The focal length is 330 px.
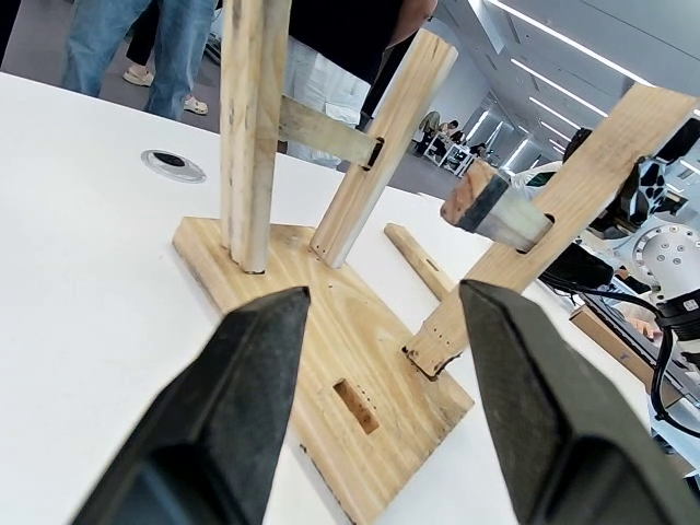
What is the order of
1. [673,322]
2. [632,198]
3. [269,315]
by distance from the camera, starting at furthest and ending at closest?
[673,322], [632,198], [269,315]

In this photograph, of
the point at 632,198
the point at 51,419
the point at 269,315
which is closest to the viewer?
the point at 269,315

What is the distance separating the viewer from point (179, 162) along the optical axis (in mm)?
369

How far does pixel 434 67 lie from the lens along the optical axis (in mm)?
242

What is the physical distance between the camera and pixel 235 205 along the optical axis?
220 mm

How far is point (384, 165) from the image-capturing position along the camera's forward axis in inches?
10.79

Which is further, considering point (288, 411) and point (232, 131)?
point (232, 131)

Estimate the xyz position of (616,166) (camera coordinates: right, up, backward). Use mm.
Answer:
(152, 70, -203)

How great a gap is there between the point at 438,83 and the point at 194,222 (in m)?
0.21

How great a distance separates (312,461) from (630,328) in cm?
95.3

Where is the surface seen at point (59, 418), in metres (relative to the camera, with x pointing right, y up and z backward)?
(-0.143, -0.064, -0.152)

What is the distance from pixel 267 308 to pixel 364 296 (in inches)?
9.37

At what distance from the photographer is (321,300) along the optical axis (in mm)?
270

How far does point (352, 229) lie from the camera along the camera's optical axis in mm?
299

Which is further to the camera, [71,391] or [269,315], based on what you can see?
[71,391]

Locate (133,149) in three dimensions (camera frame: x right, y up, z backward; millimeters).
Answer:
(-242, 136, -343)

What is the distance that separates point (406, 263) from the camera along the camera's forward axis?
1.713 feet

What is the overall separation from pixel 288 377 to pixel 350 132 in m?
0.21

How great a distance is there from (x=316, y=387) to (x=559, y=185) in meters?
0.20

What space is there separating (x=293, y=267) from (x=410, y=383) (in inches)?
5.33

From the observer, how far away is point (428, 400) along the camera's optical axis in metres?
0.25

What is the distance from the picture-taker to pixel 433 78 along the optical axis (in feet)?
0.80
